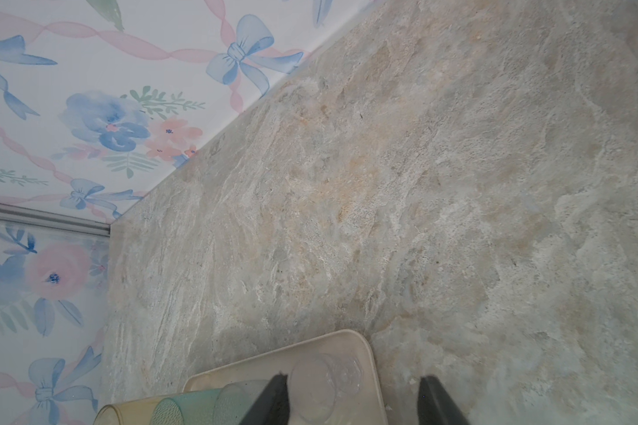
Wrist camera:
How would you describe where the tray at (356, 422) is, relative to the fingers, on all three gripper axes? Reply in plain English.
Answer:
0.3 cm to the left, 27.7 cm down and 16.0 cm forward, gripper frame.
